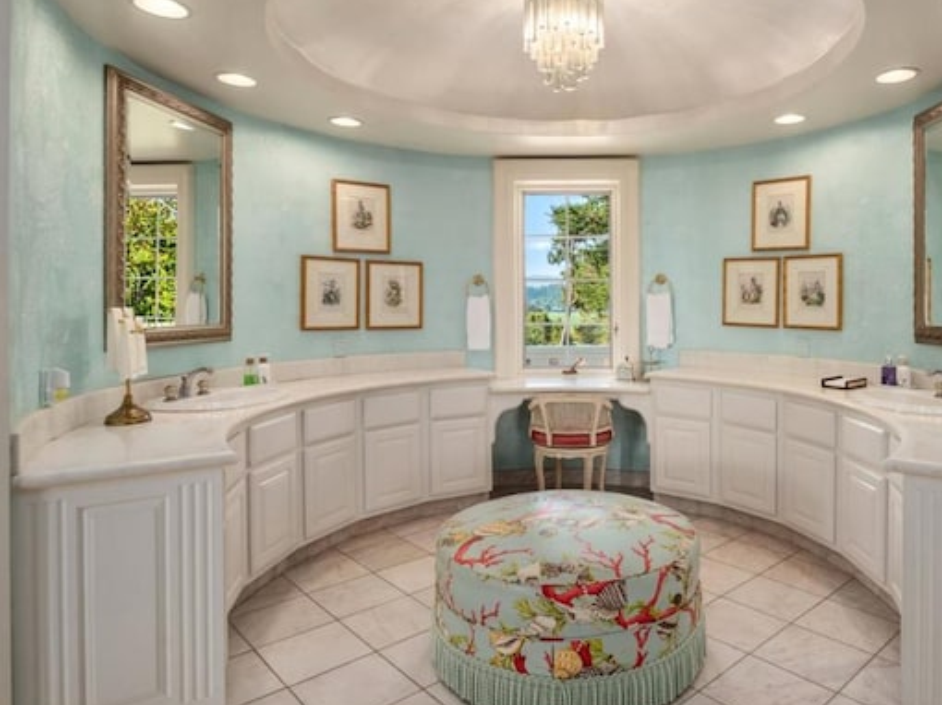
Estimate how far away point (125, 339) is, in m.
2.521
